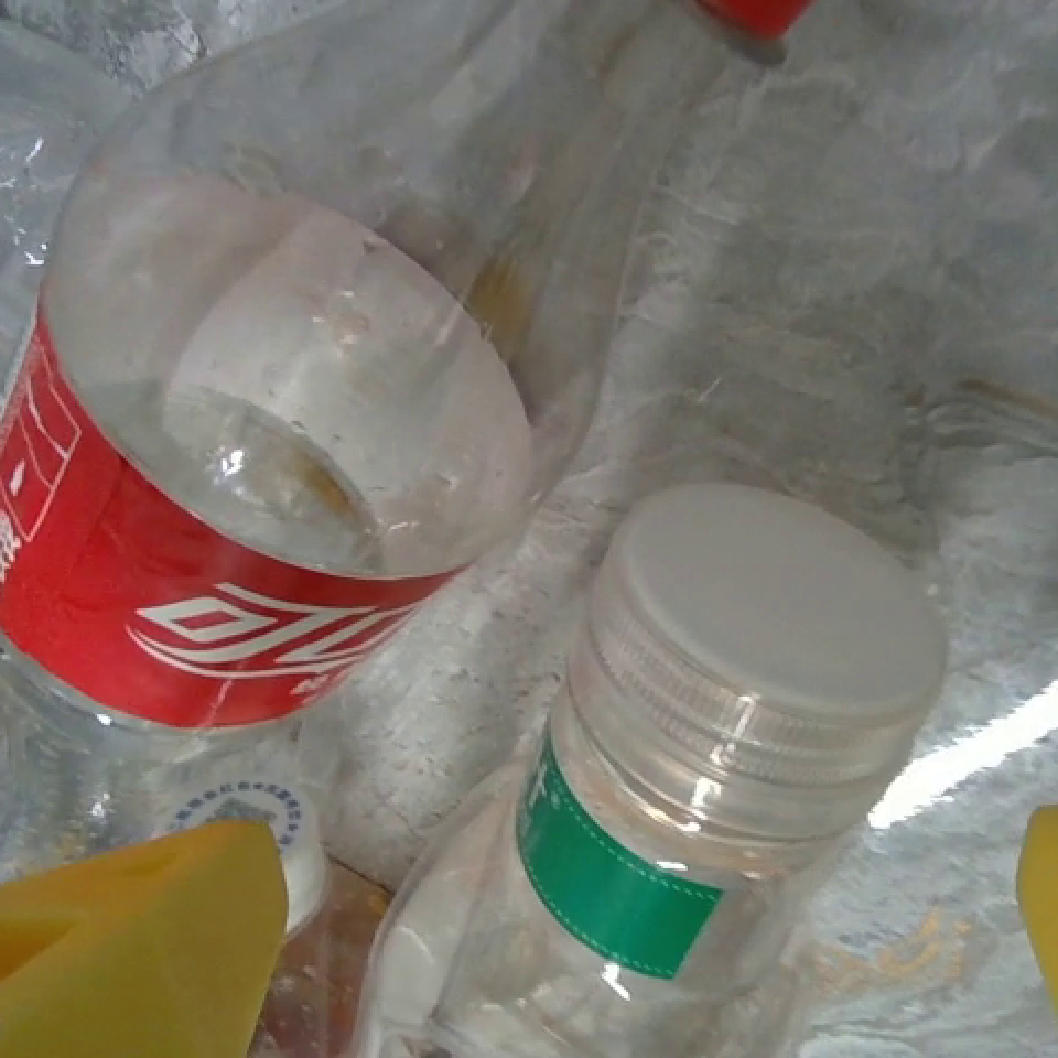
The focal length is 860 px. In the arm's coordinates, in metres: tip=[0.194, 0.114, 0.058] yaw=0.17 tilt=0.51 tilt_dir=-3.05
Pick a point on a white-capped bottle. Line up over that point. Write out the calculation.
White-capped bottle: pixel (728, 730)
Spot straight below the gripper: (651, 855)
Offset right in the picture ≈ 0.009 m
Offset up in the picture ≈ 0.020 m
Picture right, in the arm's axes = (cos(yaw), sin(yaw)) = (cos(0.17), sin(0.17)) = (0.986, 0.169)
Picture up, in the arm's axes = (-sin(yaw), cos(yaw)) = (-0.169, 0.986)
Move = offset right × picture right + offset up × picture up = 0.009 × (0.986, 0.169) + 0.020 × (-0.169, 0.986) = (0.005, 0.021) m
New position = tip + move = (0.194, 0.114) + (0.005, 0.021) = (0.199, 0.135) m
Distance to move = √(0.005² + 0.021²) = 0.022 m
Lined up before the move (within 0.02 m)? 0.022 ≥ 0.02, so no
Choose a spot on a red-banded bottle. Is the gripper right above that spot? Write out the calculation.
Red-banded bottle: pixel (221, 552)
Spot straight below the gripper: (651, 855)
Offset right in the picture ≈ -0.043 m
Offset up in the picture ≈ 0.033 m
Picture right, in the arm's axes = (cos(yaw), sin(yaw)) = (cos(0.17), sin(0.17)) = (0.986, 0.169)
Picture up, in the arm's axes = (-sin(yaw), cos(yaw)) = (-0.169, 0.986)
Move = offset right × picture right + offset up × picture up = -0.043 × (0.986, 0.169) + 0.033 × (-0.169, 0.986) = (-0.048, 0.025) m
New position = tip + move = (0.194, 0.114) + (-0.048, 0.025) = (0.146, 0.139) m
Distance to move = √((-0.048)² + 0.025²) = 0.054 m
Lined up (within 0.02 m)? 0.054 ≥ 0.02, so no
